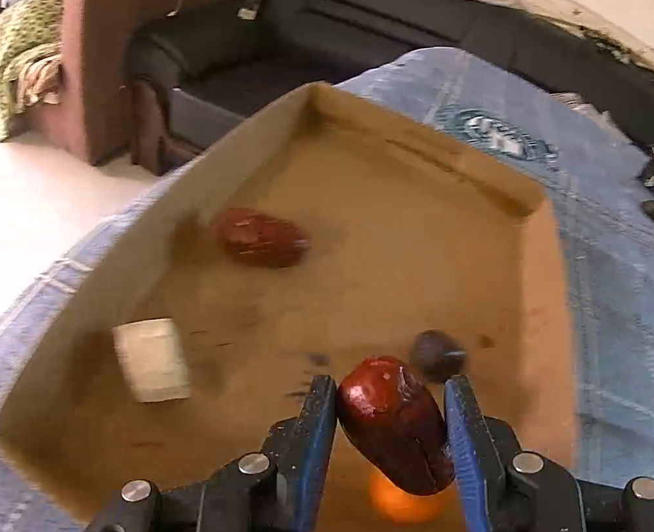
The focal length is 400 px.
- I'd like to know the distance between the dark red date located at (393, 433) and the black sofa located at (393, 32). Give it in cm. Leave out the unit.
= 143.1
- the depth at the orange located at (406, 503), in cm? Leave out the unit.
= 11.9
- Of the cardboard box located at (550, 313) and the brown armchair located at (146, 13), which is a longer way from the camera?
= brown armchair
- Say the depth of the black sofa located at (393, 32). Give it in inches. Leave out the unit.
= 48.3
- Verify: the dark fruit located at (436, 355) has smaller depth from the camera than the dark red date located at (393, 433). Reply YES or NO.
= NO
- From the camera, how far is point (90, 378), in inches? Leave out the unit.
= 5.6
